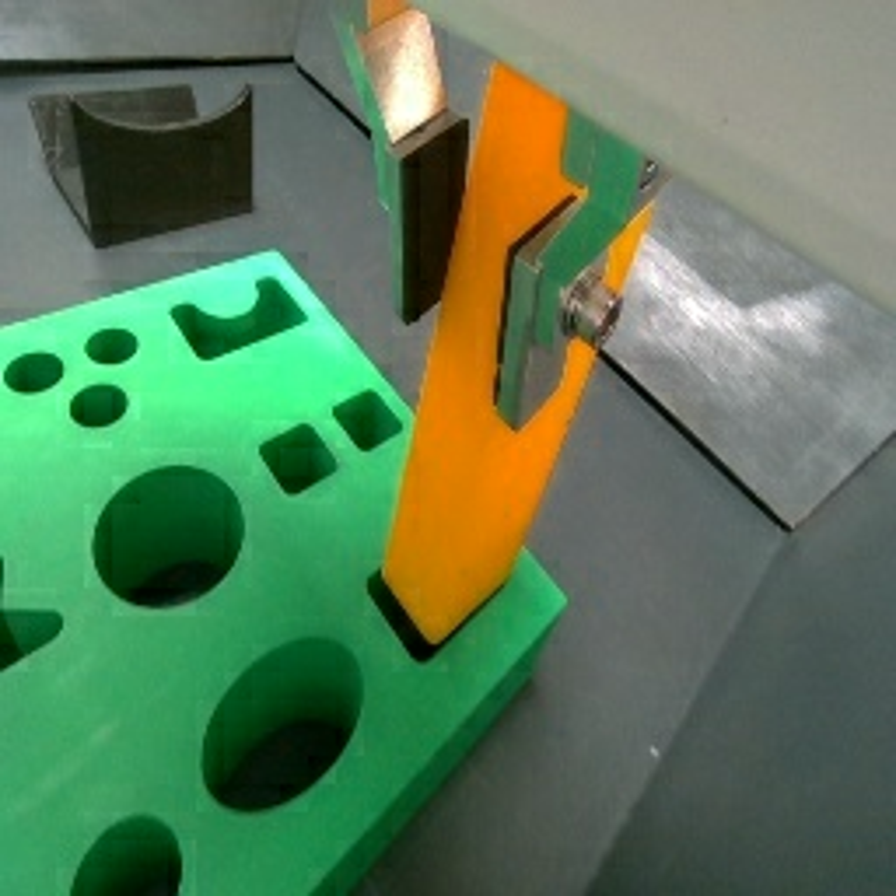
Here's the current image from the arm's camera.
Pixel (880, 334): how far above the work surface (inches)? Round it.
3 inches
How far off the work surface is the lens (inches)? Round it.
9 inches
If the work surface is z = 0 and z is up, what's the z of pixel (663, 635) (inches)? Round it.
0 inches
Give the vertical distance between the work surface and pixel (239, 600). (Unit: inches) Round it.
2 inches
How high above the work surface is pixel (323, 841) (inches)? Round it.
2 inches
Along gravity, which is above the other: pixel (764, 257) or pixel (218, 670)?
pixel (764, 257)
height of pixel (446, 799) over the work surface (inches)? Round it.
0 inches
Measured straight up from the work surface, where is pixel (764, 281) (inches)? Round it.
3 inches
